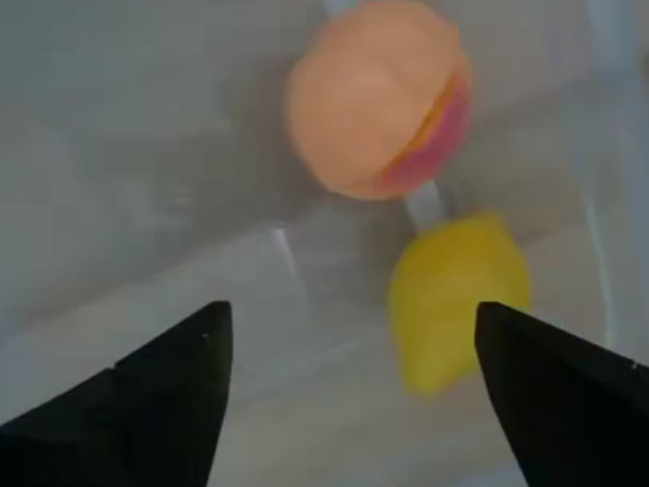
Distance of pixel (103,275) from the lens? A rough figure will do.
7 in

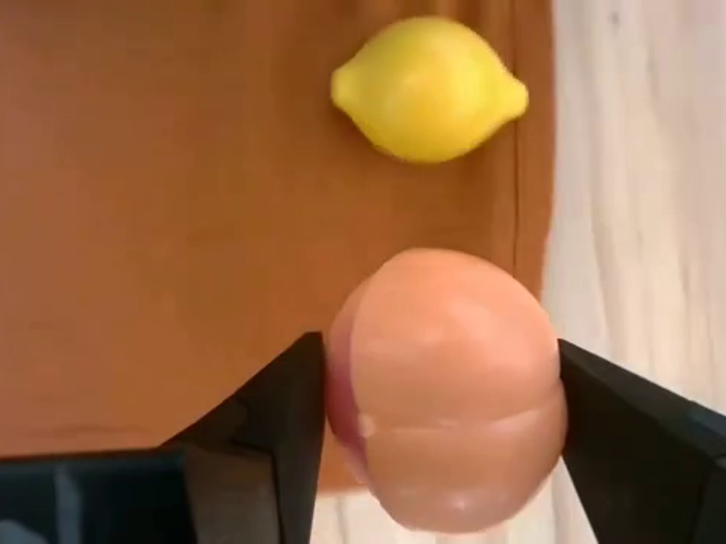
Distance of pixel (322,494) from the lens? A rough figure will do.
8 in

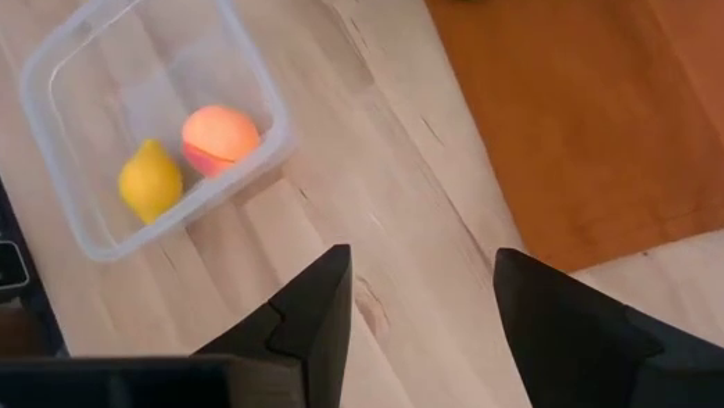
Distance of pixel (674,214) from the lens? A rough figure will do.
10 in

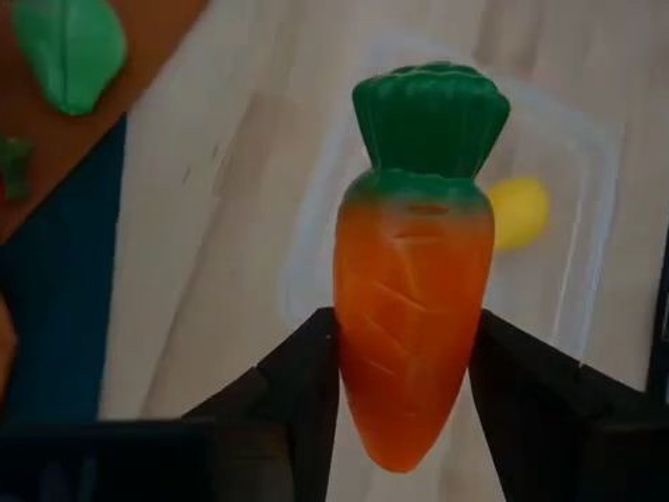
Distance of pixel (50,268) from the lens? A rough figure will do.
10 in

